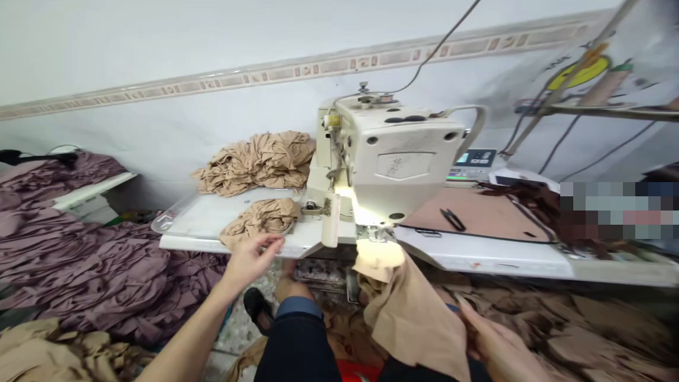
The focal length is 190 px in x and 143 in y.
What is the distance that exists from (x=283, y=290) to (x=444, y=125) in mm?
738

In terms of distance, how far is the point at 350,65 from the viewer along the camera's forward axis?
25.86 inches

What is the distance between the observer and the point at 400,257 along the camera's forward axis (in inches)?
12.66

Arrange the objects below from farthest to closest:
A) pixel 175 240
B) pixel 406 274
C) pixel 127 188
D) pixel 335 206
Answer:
pixel 127 188 → pixel 175 240 → pixel 406 274 → pixel 335 206

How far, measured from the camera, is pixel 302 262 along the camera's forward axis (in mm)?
1202

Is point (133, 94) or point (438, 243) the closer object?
point (438, 243)

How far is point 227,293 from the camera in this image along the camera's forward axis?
10.56 inches

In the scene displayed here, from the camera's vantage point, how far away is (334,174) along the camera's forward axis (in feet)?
0.831

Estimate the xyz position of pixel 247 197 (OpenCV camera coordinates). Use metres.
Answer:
(-0.343, 0.032, 0.644)

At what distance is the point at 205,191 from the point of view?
0.653 metres

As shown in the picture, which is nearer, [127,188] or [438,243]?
[438,243]

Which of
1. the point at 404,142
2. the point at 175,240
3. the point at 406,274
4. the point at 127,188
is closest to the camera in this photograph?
the point at 404,142

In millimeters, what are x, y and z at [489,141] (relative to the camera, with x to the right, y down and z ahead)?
(545, -250, 862)

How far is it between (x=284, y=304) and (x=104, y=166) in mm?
1323

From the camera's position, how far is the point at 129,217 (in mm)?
1101

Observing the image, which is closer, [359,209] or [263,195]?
[359,209]

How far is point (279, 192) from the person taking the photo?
2.209ft

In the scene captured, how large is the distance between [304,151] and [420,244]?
0.519 m

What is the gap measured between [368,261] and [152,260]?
42.07 inches

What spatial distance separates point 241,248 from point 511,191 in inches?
29.71

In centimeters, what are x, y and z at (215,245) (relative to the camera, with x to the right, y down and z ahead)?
(-34.5, 20.7, 46.5)

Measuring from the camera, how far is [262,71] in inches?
24.62

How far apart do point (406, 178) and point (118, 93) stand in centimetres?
120.0
